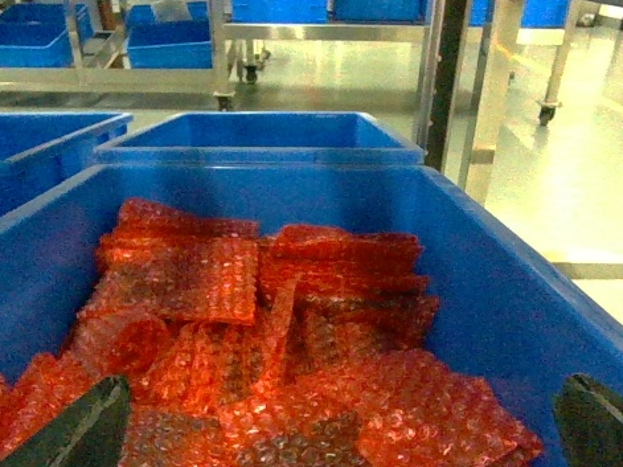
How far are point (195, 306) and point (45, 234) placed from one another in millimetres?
125

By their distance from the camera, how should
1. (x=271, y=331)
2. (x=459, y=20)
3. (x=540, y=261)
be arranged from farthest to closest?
(x=459, y=20)
(x=271, y=331)
(x=540, y=261)

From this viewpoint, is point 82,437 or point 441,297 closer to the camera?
point 82,437

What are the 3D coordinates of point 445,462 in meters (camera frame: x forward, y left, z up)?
(0.249, -0.064, -0.109)

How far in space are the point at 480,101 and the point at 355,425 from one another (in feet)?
2.045

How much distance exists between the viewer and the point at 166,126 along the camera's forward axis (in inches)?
32.43

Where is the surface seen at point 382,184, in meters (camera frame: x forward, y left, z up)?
(0.558, -0.073, 0.050)

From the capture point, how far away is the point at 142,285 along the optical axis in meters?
0.432

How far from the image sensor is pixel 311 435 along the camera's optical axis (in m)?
0.270

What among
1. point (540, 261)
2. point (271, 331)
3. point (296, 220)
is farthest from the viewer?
point (296, 220)

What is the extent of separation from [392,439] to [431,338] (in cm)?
21.4

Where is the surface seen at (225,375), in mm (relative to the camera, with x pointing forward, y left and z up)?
(341, 56, -93)

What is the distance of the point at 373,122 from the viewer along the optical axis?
2.724 ft

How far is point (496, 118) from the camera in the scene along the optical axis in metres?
0.803

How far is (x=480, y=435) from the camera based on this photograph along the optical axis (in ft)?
0.855

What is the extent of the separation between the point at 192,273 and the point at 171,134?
454mm

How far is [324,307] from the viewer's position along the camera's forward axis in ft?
1.478

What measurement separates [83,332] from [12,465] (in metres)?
0.344

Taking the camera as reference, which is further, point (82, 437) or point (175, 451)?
point (175, 451)

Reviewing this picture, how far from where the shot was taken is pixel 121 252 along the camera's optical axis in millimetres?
476

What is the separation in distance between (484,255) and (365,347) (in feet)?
0.391

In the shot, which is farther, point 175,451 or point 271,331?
point 271,331

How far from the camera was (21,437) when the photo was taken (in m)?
0.226
